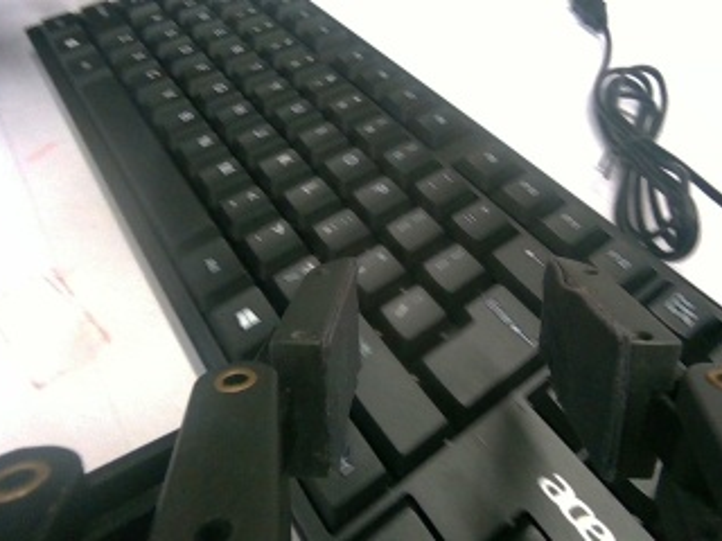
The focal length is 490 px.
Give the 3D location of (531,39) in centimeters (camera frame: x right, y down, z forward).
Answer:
(9.4, -12.7, 26.1)

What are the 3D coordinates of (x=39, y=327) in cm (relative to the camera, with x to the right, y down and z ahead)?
(-10.4, 1.9, 16.9)

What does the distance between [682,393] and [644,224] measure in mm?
129

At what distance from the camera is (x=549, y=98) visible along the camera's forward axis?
0.23 m

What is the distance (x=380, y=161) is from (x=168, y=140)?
0.276ft

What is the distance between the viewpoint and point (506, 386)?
12.4 centimetres

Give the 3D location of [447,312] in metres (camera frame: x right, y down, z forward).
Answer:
(0.025, 0.012, 0.140)

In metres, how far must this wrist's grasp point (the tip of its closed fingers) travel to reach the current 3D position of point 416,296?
0.03

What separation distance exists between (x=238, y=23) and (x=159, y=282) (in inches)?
5.89

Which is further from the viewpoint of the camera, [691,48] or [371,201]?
[691,48]

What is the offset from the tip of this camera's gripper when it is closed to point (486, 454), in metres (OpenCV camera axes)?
(0.011, 0.038, 0.006)

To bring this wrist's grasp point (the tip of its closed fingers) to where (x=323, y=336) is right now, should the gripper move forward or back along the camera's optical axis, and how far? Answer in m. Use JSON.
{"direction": "back", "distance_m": 0.036}

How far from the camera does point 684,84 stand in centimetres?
23.2

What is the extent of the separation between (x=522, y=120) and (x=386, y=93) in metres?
0.07

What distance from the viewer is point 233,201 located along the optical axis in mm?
169

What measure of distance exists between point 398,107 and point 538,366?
0.12m

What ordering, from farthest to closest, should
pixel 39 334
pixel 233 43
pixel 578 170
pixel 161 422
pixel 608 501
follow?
pixel 233 43, pixel 578 170, pixel 39 334, pixel 161 422, pixel 608 501

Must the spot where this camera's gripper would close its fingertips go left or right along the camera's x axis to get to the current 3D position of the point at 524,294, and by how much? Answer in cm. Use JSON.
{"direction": "right", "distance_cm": 2.8}

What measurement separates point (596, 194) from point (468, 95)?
0.08m

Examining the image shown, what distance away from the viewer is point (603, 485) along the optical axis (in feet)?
0.36

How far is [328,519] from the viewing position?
11.1 cm

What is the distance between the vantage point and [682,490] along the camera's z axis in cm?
6.2

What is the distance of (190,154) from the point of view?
18.6cm

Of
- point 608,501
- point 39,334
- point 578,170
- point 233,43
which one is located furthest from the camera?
point 233,43

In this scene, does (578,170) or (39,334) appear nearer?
(39,334)

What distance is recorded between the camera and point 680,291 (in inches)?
5.23

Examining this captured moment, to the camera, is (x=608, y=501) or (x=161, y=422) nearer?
(x=608, y=501)
